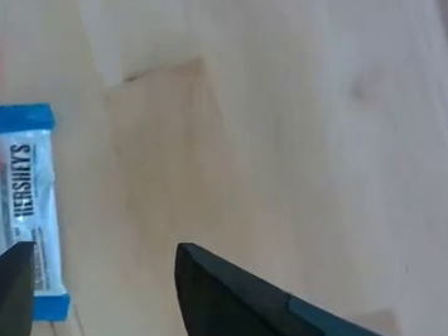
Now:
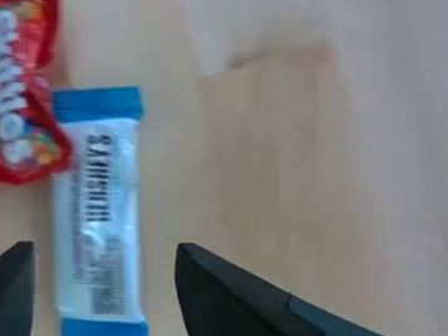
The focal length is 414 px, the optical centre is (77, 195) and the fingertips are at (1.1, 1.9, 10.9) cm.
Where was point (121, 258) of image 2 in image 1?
[45, 244]
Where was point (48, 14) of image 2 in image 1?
out of view
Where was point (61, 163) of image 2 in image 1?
out of view
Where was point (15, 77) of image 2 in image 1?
out of view
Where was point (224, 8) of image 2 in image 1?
[117, 30]
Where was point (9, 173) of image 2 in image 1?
out of view
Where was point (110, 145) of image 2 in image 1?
[29, 153]
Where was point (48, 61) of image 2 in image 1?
out of view
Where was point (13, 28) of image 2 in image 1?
out of view
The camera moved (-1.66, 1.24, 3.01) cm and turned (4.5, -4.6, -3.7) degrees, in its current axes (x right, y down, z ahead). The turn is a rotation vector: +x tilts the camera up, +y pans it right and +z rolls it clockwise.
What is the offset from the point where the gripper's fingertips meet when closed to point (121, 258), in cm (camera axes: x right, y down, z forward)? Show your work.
In image 1: (45, 244)
Lens distortion: small
Without the rotation = (45, 244) rotated by (-4.5, 4.6, 3.7) degrees = (74, 276)
Parallax in x = 74 - 121 = -47 px
Pixels from centre = 74 - 77 = -3 px
Depth = (focal length * move right - pixels from centre * move ahead) / parallax = (414 * (-1.66) - (-3) * 3.01) / (-47) = (-687.24 - (-9.03)) / (-47) = -678.21 / (-47) = 14.4 cm
Right of the camera = (x - centre x) * depth / focal length = (121 - 77) * 14.4 / 414 = 1.5 cm
Down from the camera = (y - centre y) * depth / focal length = (258 - 195) * 14.4 / 414 = 2.2 cm
From the fingertips = (right, down, depth) - fingertips = (1.5, 2.2, 14.4) - (1.1, 1.9, 10.9) = (0.4, 0.3, 3.5) cm
If I closed now, would that point be between the fingertips? no
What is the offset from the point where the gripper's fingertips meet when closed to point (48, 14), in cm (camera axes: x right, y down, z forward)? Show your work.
In image 1: out of view, so can't triangulate
Depth: about 14.6 cm
Right of the camera = (x - centre x) * depth / focal length = (48 - 77) * 14.6 / 414 = -1.0 cm
Down from the camera = (y - centre y) * depth / focal length = (14 - 195) * 14.6 / 414 = -6.4 cm
From the fingertips = (right, down, depth) - fingertips = (-1.0, -6.4, 14.6) - (1.1, 1.9, 10.9) = (-2.1, -8.3, 3.7) cm
If I closed now, would that point be between the fingertips? no
